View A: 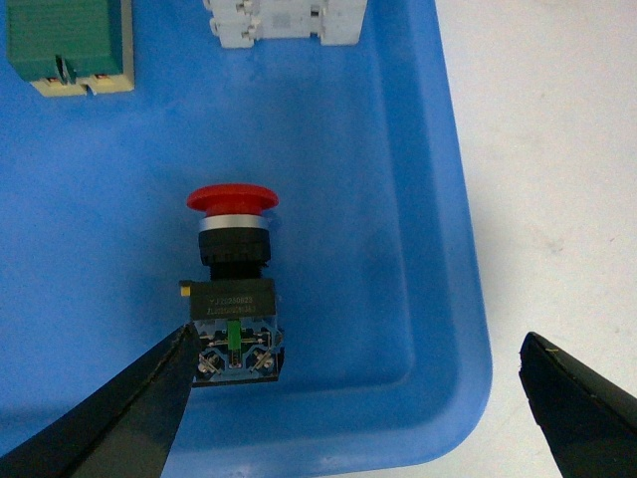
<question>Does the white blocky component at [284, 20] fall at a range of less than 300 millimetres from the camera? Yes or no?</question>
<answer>Yes</answer>
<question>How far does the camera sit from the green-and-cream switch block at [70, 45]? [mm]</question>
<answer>171 millimetres</answer>
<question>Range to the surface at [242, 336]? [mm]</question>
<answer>149 millimetres</answer>
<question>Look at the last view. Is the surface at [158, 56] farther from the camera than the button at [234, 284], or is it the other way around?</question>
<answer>The surface at [158, 56]</answer>
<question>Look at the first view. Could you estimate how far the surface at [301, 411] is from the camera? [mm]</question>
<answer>160 millimetres</answer>
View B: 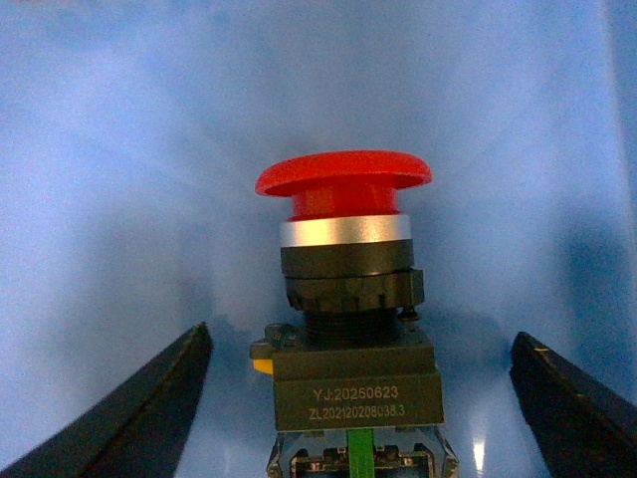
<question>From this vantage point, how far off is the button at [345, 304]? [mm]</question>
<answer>76 millimetres</answer>
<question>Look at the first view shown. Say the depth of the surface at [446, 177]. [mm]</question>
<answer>168 millimetres</answer>
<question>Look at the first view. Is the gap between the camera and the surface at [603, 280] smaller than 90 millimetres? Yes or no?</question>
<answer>No</answer>
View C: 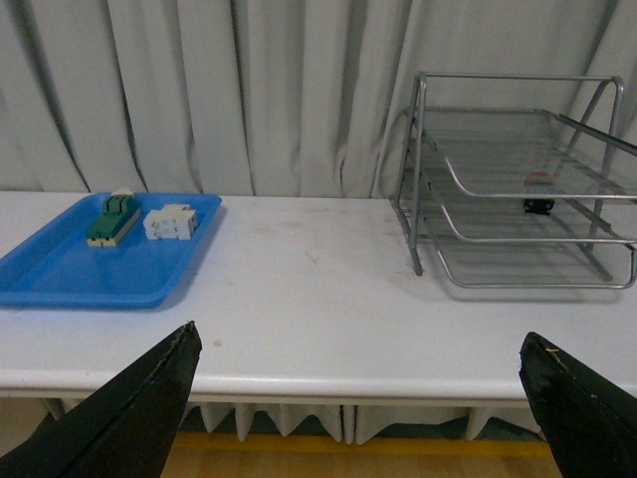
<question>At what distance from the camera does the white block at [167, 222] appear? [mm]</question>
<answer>645 millimetres</answer>
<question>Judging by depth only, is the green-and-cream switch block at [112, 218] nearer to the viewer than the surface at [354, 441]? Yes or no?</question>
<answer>Yes</answer>
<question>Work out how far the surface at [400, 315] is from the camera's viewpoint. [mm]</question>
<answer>506 millimetres</answer>
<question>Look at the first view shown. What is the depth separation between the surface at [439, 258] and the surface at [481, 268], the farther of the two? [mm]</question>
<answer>32 millimetres</answer>
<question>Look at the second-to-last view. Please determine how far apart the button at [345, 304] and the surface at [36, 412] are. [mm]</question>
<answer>98 millimetres</answer>
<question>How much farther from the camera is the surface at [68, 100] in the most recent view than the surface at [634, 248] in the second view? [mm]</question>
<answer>598 millimetres</answer>
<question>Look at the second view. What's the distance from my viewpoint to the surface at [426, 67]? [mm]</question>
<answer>112 millimetres</answer>
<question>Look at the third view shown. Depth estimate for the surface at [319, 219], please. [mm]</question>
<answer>732 millimetres</answer>
